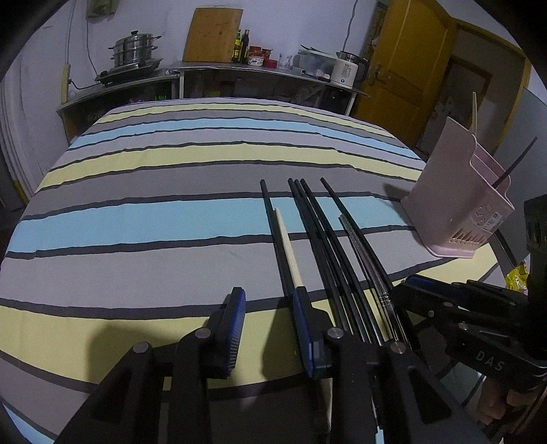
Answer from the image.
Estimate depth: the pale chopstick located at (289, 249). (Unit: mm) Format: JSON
{"value_mm": 159}
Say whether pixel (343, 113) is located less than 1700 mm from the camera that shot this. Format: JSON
{"value": true}
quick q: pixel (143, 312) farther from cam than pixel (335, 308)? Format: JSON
{"value": false}
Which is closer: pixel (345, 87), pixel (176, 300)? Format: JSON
{"value": "pixel (176, 300)"}
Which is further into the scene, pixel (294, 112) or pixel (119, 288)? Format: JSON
{"value": "pixel (294, 112)"}
